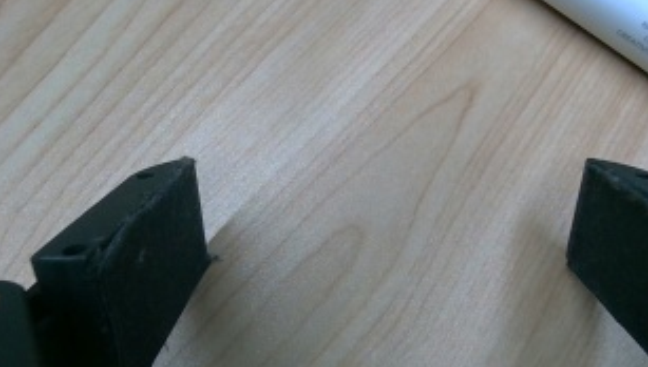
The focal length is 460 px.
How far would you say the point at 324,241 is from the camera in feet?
0.332

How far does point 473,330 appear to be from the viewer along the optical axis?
0.091m

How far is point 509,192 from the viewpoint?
104 millimetres

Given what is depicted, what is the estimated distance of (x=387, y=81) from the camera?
0.392 ft

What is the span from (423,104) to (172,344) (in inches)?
3.14

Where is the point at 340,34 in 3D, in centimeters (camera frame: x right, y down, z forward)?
(0.5, -4.1, 12.7)

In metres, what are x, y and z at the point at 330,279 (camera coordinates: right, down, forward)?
(0.001, 0.020, 0.097)

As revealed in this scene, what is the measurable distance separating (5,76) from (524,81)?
0.136 metres

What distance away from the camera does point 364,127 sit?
0.114 m

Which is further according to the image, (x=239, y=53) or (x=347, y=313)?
(x=239, y=53)

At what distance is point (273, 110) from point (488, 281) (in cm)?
6.5

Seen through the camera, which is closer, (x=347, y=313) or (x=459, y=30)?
(x=347, y=313)

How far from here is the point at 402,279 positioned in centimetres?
9.6

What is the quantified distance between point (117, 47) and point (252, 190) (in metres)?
0.059

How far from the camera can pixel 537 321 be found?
0.091 metres

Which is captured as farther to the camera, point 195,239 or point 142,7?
point 142,7

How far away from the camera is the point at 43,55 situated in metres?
0.128

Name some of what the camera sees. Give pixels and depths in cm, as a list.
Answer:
- purple-capped marker (644, 36): 10.8 cm
